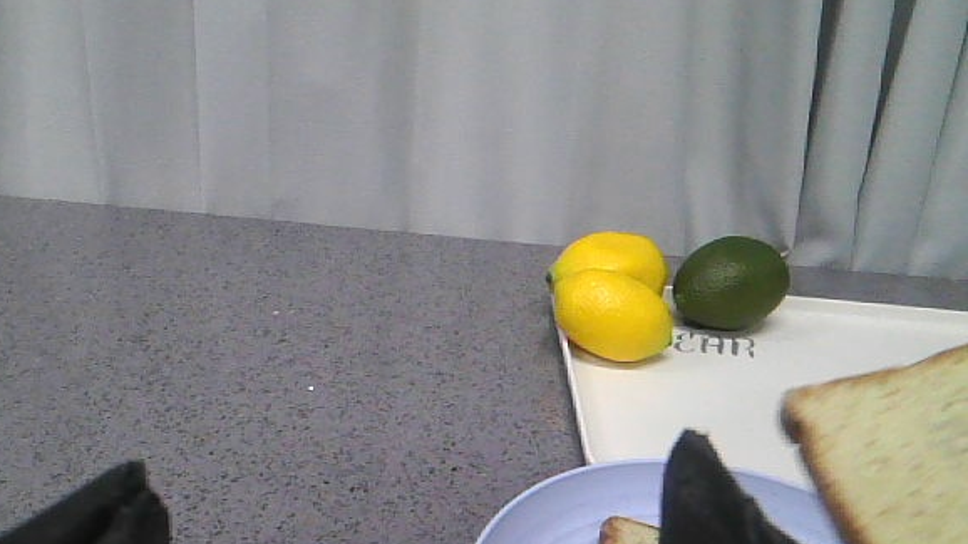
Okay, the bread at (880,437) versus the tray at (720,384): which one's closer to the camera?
The bread
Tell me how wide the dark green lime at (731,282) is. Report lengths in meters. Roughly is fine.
About 0.08 m
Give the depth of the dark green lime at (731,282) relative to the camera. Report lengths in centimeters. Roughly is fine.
About 57 cm
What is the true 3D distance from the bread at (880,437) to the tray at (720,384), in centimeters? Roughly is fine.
About 35 cm
